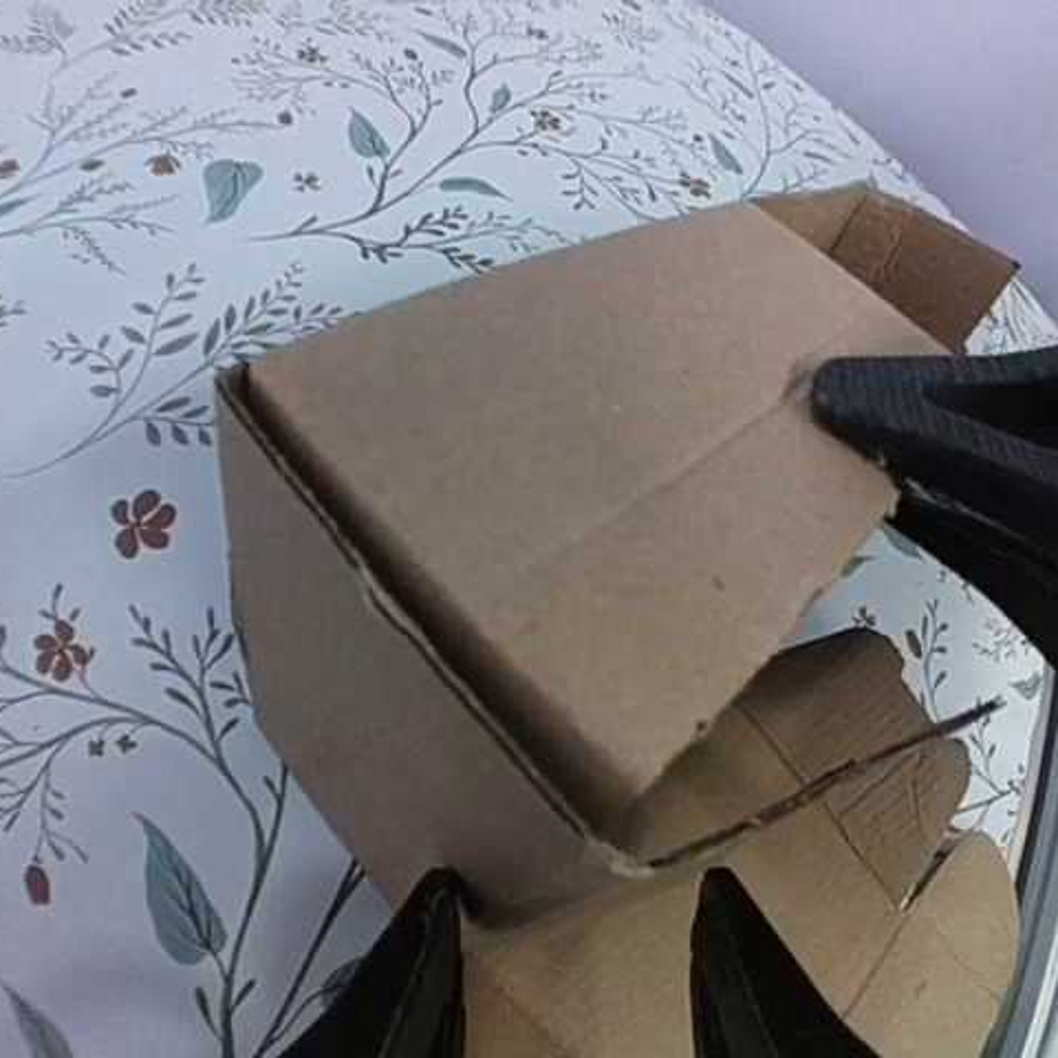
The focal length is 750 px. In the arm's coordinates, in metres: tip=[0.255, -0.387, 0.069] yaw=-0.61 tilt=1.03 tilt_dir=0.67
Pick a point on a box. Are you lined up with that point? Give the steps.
Box: pixel (543, 505)
Where the gripper would land if lowered vertically: (443, 905)
Error right in the image ≈ -0.022 m (measured parallel to the ground, though from here the point appears right of the landing spot)
Error up in the image ≈ 0.037 m
Image right, in the arm's axes = (cos(yaw), sin(yaw)) = (cos(-0.61), sin(-0.61)) = (0.820, -0.573)
Image up, in the arm's axes = (-sin(yaw), cos(yaw)) = (0.573, 0.820)
Move = error right * image right + error up * image up = -0.022 * (0.820, -0.573) + 0.037 * (0.573, 0.820) = (0.003, 0.043) m
Target = tip + move = (0.255, -0.387) + (0.003, 0.043) = (0.258, -0.344) m
Length of the move = sqrt(0.003^2 + 0.043^2) = 0.043 m
Lined up (within 0.02 m)? 0.043 >= 0.02, so no
